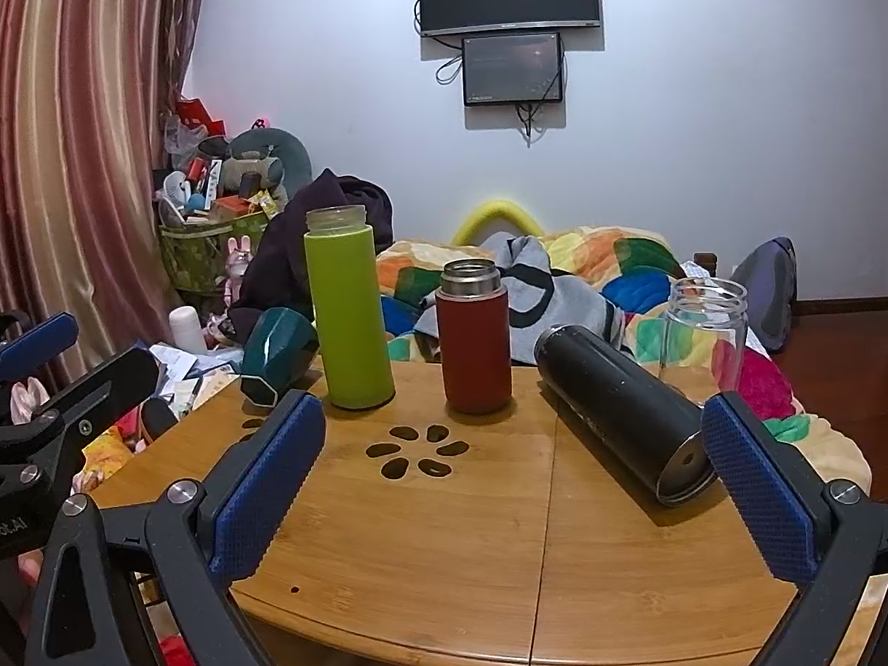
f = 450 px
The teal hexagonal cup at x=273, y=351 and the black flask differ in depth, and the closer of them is the black flask.
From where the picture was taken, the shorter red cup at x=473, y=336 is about 36.1 centimetres away.
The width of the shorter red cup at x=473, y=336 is 6.3 centimetres.
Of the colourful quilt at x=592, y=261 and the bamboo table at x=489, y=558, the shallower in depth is the bamboo table.
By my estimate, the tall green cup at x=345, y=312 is 36.7 centimetres from the camera.
